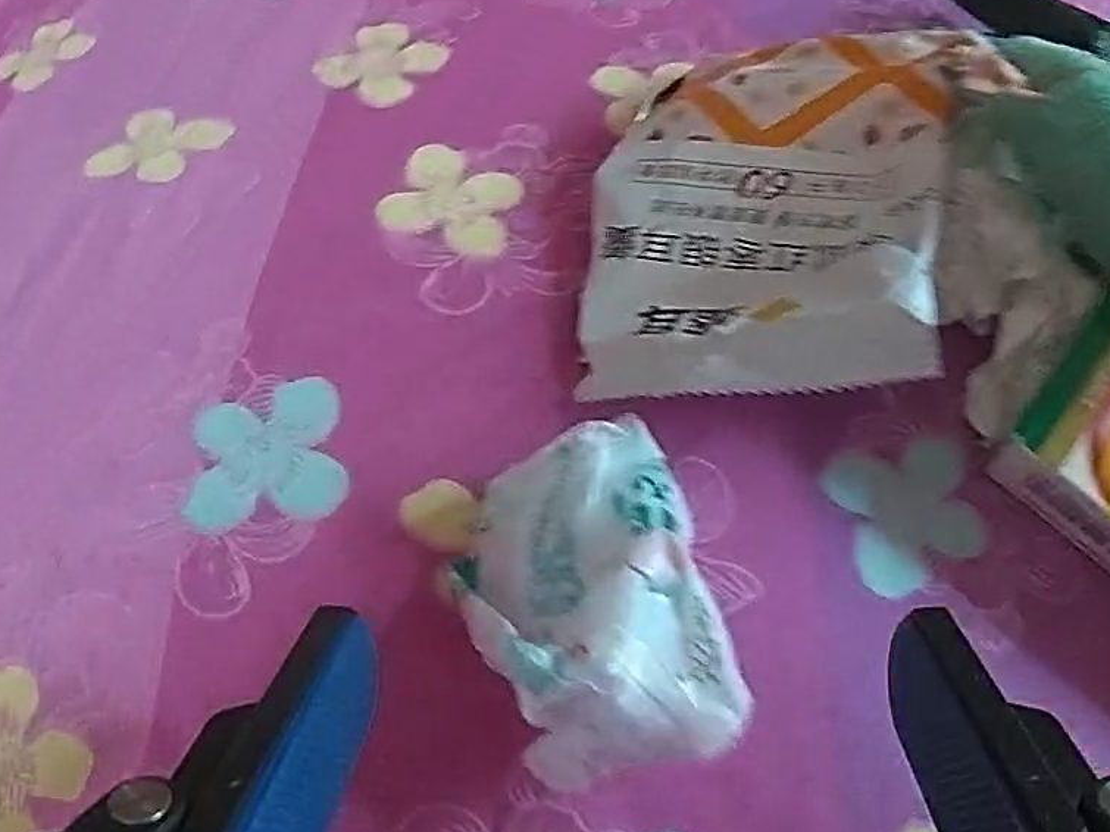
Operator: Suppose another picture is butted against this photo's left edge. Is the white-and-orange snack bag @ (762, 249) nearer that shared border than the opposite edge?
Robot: no
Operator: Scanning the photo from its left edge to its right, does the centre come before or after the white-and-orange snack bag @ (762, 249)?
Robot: before
